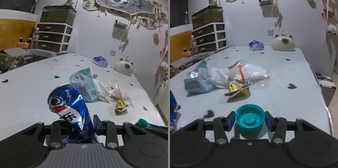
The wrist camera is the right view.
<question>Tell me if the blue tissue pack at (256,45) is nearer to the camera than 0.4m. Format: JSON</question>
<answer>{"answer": false}</answer>
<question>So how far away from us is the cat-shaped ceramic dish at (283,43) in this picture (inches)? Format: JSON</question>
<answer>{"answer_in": 24.0}</answer>
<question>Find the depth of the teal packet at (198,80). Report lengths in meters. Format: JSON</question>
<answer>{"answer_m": 0.249}</answer>
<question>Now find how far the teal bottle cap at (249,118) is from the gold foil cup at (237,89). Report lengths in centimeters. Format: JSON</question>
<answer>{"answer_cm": 10.5}</answer>
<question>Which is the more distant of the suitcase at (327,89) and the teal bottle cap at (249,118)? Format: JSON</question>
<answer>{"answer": "suitcase"}</answer>
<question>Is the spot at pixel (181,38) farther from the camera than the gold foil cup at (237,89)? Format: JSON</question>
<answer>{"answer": true}</answer>
